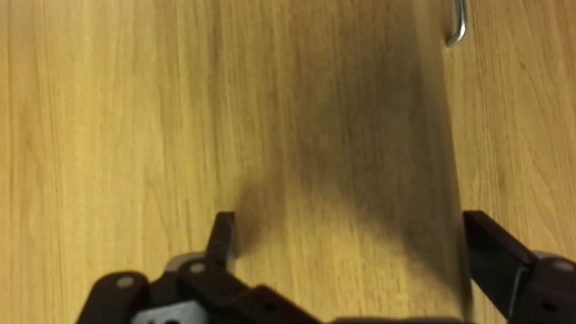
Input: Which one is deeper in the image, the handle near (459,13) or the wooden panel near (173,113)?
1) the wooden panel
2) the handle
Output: 2)
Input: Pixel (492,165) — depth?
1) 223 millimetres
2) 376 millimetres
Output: 2)
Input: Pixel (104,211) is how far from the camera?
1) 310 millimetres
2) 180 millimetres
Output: 2)
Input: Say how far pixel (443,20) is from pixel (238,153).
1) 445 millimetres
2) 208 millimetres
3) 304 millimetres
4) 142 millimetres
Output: 3)
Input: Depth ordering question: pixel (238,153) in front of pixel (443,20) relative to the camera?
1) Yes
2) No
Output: 1)
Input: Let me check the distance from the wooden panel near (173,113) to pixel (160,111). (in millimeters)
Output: 7 millimetres.
